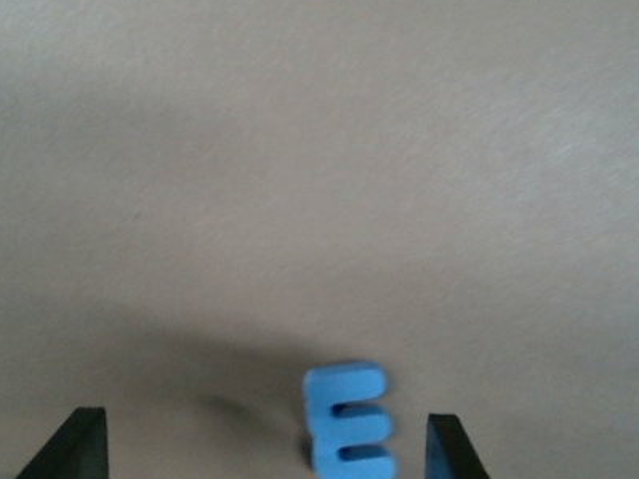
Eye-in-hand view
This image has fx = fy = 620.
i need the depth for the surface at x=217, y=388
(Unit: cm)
19.2
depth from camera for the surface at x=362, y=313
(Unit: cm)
19.1
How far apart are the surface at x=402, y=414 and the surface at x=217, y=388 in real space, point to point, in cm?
5.8
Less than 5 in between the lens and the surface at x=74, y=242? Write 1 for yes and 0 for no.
0
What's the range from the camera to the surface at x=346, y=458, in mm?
192
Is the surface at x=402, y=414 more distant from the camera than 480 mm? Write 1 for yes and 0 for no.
0
